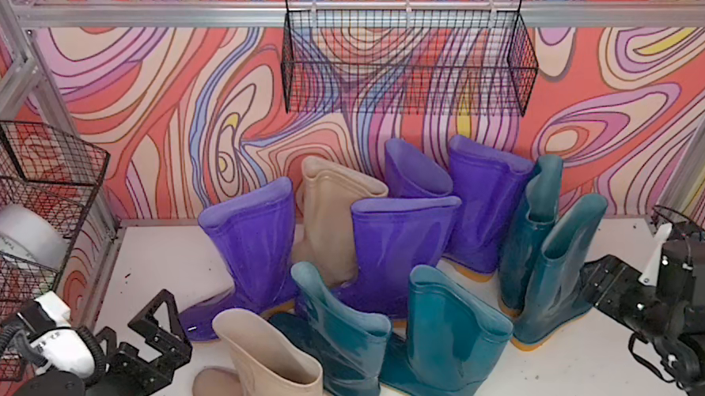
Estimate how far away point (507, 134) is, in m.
1.119
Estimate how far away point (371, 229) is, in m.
0.909
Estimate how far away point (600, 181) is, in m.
1.205
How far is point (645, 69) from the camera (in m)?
1.014
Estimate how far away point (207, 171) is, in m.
1.167
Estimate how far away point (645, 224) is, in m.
1.232
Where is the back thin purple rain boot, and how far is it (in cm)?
(410, 171), 98.2 cm
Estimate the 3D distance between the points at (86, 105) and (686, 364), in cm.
101.7
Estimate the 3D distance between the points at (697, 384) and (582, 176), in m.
0.714
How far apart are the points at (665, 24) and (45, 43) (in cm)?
102.5
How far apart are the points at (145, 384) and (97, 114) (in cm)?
68.8
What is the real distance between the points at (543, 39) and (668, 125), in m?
0.319
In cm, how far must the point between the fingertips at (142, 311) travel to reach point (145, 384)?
10.2
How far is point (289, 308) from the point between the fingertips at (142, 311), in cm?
42.2
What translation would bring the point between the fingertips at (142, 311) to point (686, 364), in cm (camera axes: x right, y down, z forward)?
55.5, 4.6, -8.3
